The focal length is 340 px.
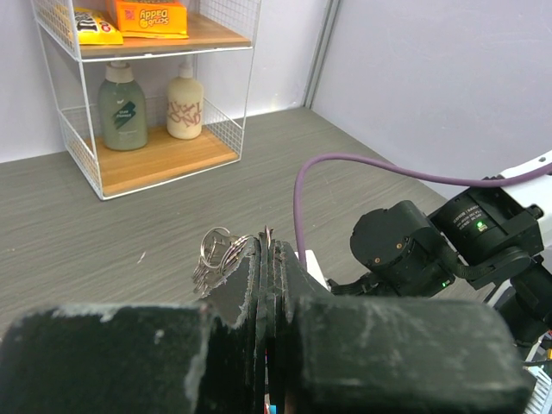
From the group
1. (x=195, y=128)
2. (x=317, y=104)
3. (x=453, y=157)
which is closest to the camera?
(x=195, y=128)

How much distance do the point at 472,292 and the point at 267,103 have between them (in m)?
0.708

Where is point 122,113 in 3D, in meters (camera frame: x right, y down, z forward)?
(-0.287, -0.178, 0.627)

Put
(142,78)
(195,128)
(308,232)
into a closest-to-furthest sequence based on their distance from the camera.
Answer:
(308,232) → (142,78) → (195,128)

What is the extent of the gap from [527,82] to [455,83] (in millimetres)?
135

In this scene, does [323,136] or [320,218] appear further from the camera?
[323,136]

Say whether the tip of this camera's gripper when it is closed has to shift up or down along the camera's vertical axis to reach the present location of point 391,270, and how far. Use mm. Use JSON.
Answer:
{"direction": "down", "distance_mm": 34}

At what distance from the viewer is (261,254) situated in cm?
12.3

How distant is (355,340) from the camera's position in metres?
0.032

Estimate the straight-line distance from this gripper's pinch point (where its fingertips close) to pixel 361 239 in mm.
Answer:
172

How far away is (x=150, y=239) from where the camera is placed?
540mm

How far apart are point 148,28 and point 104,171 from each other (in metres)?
0.264

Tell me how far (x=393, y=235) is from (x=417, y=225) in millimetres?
20

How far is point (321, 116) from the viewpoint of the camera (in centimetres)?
104.9

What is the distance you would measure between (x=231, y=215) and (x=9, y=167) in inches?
15.97

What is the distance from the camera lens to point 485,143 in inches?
29.29

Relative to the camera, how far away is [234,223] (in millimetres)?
604

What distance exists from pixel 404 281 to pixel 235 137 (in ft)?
2.029

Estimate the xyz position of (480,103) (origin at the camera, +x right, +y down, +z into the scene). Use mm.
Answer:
(443, -229, 726)

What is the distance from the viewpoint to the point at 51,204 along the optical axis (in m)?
0.552

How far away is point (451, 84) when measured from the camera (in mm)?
758

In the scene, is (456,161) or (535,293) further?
(456,161)

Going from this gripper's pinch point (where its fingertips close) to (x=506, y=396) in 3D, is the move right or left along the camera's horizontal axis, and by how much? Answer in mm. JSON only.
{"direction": "right", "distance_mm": 24}

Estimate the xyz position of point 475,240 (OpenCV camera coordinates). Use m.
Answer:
(0.170, 0.027, 0.286)

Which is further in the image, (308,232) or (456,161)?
(456,161)

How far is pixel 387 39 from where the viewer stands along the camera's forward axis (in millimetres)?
834

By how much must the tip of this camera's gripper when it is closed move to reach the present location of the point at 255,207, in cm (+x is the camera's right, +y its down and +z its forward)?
(-3.7, -2.1, 49.9)
